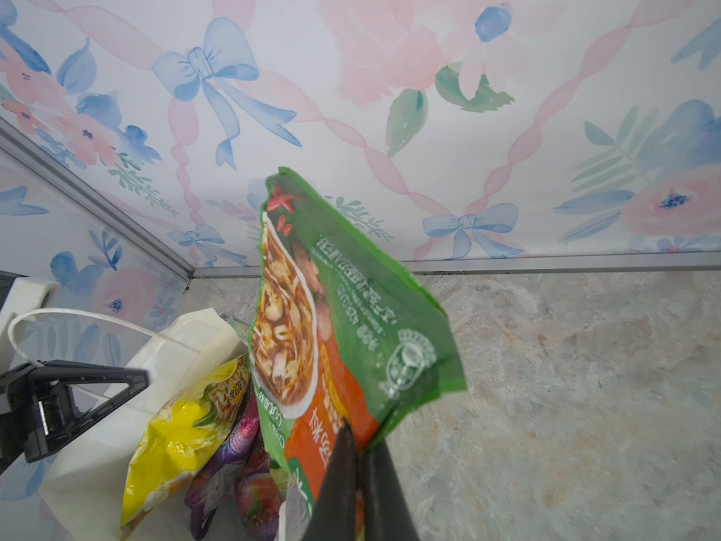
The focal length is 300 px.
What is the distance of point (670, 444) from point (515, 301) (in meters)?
0.220

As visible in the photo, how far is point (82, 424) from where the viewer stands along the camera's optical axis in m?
0.266

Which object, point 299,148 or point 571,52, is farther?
point 299,148

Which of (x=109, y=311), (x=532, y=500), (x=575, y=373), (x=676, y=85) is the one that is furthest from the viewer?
(x=109, y=311)

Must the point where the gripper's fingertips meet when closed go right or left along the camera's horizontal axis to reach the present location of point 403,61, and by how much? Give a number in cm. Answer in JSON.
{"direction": "right", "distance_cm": 4.5}

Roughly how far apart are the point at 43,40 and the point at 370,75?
1.334 feet

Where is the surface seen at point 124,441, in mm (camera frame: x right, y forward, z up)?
(-229, 294, -155)

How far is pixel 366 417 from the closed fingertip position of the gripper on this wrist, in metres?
0.020

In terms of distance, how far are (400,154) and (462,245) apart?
0.667 feet

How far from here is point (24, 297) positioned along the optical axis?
248 mm

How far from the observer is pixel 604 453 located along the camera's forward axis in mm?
351

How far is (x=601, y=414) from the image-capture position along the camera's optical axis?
0.369 metres

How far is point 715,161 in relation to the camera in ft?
1.115

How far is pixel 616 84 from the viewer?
0.302 meters

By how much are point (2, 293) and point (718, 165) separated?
712mm

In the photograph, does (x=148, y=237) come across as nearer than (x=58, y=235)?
No

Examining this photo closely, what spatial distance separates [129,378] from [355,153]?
13.98 inches

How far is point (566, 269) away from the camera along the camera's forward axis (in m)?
0.478

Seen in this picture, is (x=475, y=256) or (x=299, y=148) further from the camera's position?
(x=475, y=256)

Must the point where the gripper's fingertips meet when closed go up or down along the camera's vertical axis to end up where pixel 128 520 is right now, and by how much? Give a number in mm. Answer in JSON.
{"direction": "down", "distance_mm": 145}

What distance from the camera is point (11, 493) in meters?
0.495

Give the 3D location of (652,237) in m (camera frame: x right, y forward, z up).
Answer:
(0.428, 0.443, 0.046)

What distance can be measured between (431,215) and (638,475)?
1.272 feet

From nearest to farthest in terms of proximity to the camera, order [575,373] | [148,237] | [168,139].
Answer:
[575,373] → [168,139] → [148,237]

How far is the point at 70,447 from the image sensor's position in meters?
0.268

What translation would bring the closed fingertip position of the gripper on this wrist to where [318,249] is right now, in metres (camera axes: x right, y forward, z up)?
(-0.014, 0.010, 0.057)

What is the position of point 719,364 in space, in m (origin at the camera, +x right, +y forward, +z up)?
(0.428, 0.359, -0.104)
